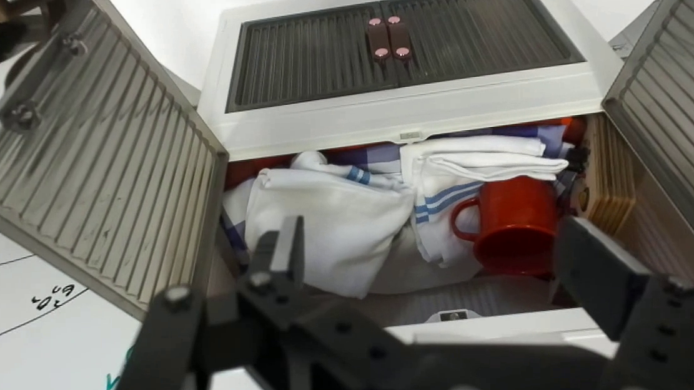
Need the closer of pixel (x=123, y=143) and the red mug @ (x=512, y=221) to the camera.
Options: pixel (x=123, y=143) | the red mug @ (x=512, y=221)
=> pixel (x=123, y=143)
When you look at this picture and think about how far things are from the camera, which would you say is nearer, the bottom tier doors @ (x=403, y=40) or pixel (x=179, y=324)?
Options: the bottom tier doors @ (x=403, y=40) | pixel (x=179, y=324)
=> pixel (x=179, y=324)
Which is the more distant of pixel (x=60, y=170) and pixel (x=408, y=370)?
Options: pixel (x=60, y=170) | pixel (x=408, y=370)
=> pixel (x=60, y=170)
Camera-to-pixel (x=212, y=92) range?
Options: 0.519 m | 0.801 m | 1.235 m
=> 0.519 m
